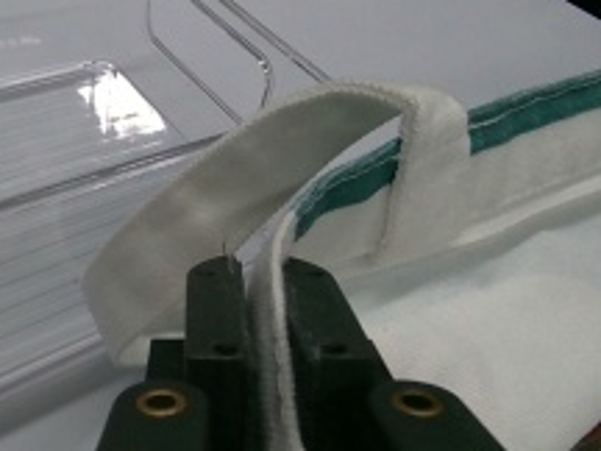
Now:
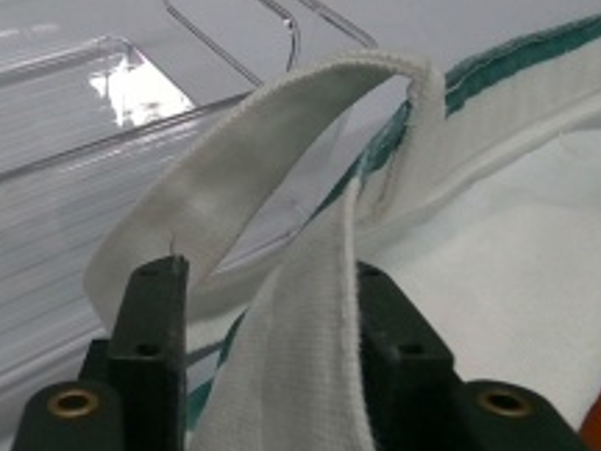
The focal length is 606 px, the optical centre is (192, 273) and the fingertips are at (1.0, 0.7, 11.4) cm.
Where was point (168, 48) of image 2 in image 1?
[151, 76]
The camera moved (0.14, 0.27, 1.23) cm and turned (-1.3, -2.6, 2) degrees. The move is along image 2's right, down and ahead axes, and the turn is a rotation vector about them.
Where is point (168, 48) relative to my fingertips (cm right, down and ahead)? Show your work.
Same point in image 1: (151, 76)
Lens distortion: small
Without the rotation = (151, 76) rotated by (1.3, 2.6, -2) degrees = (171, 62)
Disparity in y = 62 − 48 = 14 px
Pixels from centre = 62 − 273 = -211 px
Depth = (focal length × move down − pixels from centre × move ahead) ÷ disparity = (606 × 0.27 − (-211) × 1.23) ÷ 14 = (163.62 − (-259.53)) ÷ 14 = 423.15 ÷ 14 = 30.2 cm
Right of the camera = (x − centre x) × depth ÷ focal length = (168 − 192) × 30.2 ÷ 606 = -1.2 cm
Down from the camera = (y − centre y) × depth ÷ focal length = (48 − 273) × 30.2 ÷ 606 = -11.2 cm
Offset = (right, down, depth) − fingertips = (-1.2, -11.2, 30.2) − (1.0, 0.7, 11.4) = (-2.2, -11.9, 18.8) cm
Between the fingers? no
